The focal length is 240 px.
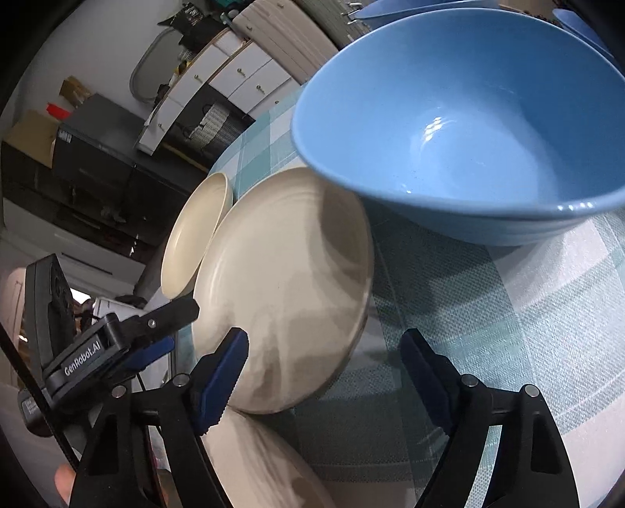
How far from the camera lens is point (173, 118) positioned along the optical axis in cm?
99.6

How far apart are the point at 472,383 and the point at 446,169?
0.402 ft

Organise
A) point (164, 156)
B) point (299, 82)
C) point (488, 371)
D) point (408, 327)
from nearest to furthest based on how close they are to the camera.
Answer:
point (488, 371) → point (408, 327) → point (299, 82) → point (164, 156)

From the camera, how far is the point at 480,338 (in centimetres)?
9.9

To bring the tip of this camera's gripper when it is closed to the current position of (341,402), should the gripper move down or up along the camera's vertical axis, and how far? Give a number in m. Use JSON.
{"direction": "down", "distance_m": 0.044}

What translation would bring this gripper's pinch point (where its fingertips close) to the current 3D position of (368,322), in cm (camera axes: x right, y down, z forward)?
(2.6, -0.5, 1.0)

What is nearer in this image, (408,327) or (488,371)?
(488,371)

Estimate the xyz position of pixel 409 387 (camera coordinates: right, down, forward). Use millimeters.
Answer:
(46, 63, 112)

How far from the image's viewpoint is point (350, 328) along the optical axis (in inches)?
5.29

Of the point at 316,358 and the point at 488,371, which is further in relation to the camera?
the point at 316,358

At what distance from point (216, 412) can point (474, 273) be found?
13.6 cm

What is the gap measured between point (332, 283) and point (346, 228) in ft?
0.126

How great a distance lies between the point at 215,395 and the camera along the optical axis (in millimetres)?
70

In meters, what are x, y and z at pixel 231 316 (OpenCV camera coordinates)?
(-0.084, 0.042, 0.203)

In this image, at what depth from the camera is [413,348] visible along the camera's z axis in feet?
0.306

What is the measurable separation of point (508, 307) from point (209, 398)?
0.453ft

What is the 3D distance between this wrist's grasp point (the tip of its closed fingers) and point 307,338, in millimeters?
24

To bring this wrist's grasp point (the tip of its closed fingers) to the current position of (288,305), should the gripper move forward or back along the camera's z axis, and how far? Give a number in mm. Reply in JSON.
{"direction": "forward", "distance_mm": 41}

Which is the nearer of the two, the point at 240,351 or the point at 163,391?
the point at 163,391

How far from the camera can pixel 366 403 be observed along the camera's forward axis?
12.2 cm

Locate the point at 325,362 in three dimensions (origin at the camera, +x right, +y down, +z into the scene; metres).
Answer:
(0.001, 0.054, 0.135)

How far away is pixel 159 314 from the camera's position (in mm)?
106

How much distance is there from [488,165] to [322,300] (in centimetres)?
13.9

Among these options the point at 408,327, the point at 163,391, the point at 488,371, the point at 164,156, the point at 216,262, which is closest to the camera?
the point at 163,391

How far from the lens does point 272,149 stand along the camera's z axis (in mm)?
289

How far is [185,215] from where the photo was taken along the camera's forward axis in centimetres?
34.9

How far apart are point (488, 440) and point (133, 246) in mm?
2755
